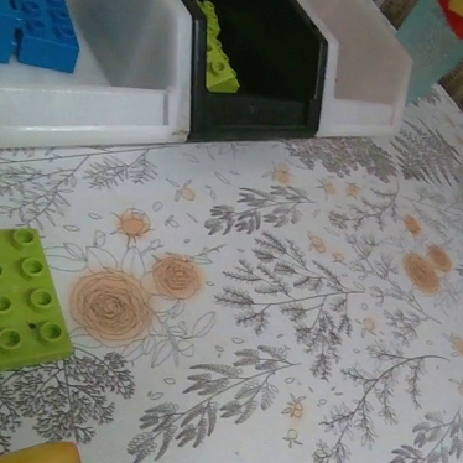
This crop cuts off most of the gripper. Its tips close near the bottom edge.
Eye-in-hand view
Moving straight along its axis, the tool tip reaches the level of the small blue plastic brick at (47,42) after 24.1 centimeters.
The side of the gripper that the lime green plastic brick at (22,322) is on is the left.
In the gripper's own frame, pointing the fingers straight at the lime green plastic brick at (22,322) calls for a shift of 11.0 centimeters left and 2.9 centimeters down.
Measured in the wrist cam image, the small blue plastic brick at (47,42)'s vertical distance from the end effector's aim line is 7.8 centimeters up.
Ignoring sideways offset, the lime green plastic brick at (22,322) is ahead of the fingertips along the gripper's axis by 10.3 centimeters.
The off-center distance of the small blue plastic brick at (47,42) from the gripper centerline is 13.9 centimeters left.
